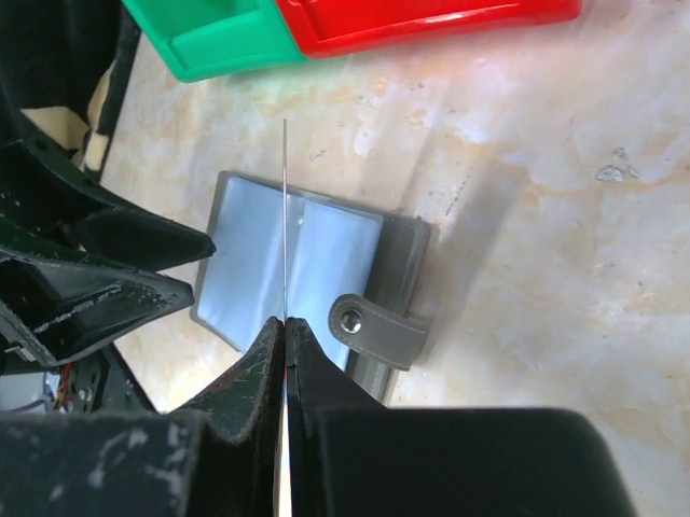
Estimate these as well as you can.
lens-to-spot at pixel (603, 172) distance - 6.6 in
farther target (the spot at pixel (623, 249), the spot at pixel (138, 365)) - the spot at pixel (138, 365)
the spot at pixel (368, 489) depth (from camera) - 1.2 in
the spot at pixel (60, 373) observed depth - 18.5 in
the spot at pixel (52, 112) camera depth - 16.1 in
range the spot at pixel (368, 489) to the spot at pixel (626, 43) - 7.3 in
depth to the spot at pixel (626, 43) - 6.5 in
